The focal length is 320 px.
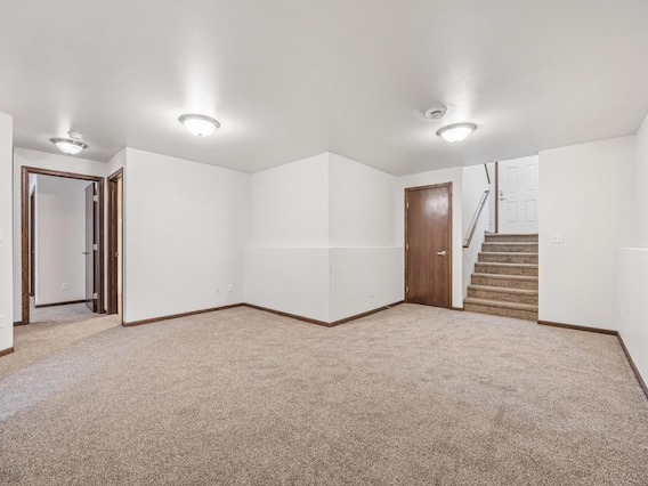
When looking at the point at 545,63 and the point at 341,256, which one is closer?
the point at 545,63

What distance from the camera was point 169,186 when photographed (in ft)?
14.7

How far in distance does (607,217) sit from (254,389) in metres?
4.37

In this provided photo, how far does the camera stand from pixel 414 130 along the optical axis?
3.52 metres

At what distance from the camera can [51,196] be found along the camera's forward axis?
5526mm

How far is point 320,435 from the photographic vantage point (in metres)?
1.77

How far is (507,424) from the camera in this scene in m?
1.89

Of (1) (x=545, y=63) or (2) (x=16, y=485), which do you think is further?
(1) (x=545, y=63)

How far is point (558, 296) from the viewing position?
4.10 m

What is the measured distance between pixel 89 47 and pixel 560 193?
5.06m

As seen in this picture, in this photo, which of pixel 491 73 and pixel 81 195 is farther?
pixel 81 195

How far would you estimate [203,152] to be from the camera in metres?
4.37

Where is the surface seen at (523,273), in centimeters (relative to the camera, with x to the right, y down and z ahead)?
(326, 50, 524)

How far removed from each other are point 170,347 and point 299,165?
9.63 feet

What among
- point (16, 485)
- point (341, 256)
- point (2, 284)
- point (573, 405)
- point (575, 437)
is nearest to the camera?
point (16, 485)

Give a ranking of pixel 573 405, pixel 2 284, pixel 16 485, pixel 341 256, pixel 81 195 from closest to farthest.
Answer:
pixel 16 485 < pixel 573 405 < pixel 2 284 < pixel 341 256 < pixel 81 195

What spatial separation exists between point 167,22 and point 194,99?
100cm

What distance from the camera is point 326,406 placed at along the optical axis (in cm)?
207

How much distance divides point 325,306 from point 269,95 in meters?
2.58

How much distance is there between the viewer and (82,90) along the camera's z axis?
101 inches

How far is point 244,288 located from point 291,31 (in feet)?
14.0

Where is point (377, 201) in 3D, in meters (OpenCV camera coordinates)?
(0.89, -0.70, 5.34)

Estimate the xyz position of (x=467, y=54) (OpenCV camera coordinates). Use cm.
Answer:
(94, -125, 210)
